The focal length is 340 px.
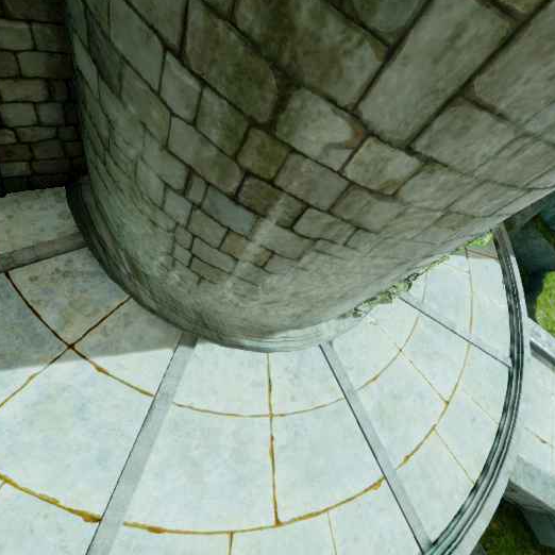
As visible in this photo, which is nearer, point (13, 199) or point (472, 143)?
point (472, 143)

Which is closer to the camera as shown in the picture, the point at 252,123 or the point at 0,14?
the point at 252,123

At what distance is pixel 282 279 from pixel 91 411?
2.96 meters

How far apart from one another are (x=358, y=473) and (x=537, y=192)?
15.3ft

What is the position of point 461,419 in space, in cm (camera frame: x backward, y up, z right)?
(-642, -284, 368)

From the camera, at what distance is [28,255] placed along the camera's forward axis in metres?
4.77

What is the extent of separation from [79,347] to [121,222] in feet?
5.69

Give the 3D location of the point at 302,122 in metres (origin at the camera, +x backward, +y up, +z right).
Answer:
(-2.15, 0.94, 0.16)

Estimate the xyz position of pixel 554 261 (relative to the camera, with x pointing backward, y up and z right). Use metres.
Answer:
(-10.21, 0.50, 8.63)

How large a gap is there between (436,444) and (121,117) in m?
6.81

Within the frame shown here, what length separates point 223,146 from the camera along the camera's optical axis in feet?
8.33

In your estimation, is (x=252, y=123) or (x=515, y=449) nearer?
(x=252, y=123)

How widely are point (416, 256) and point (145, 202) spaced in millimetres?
2854

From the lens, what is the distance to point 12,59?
3.63 meters

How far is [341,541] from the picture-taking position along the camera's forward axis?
185 inches

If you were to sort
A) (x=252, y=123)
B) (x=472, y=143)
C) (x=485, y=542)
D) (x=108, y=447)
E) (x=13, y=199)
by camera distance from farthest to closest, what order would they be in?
(x=485, y=542)
(x=13, y=199)
(x=108, y=447)
(x=252, y=123)
(x=472, y=143)

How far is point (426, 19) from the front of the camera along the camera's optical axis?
156 cm

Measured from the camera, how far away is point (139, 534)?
3.95 meters

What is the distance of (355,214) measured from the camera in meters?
2.70

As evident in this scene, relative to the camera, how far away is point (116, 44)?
8.32 ft

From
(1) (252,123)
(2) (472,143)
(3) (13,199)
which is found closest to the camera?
(2) (472,143)

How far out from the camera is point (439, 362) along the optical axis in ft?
22.3

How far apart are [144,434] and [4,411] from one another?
1546 mm
